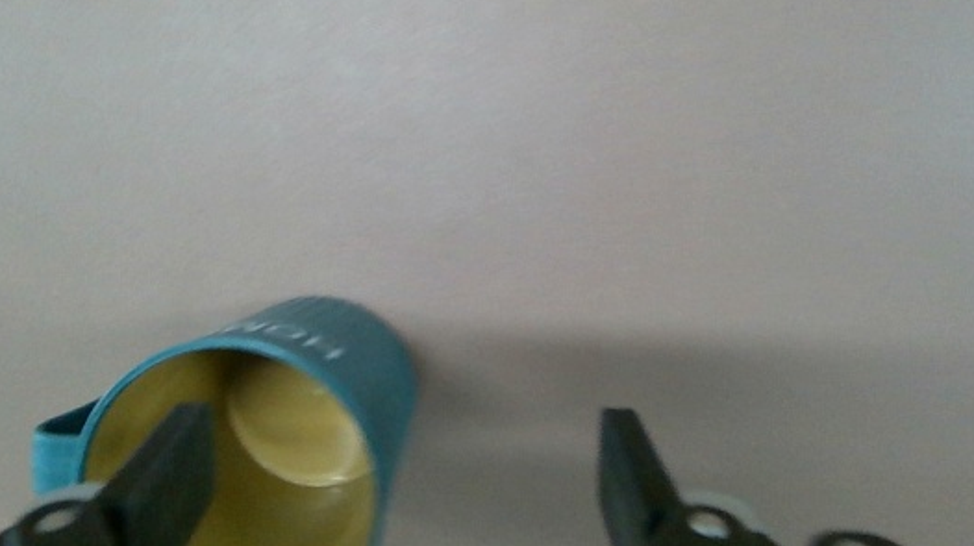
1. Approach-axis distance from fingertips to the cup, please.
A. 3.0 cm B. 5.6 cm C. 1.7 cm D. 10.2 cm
D
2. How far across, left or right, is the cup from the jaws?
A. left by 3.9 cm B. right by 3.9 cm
A
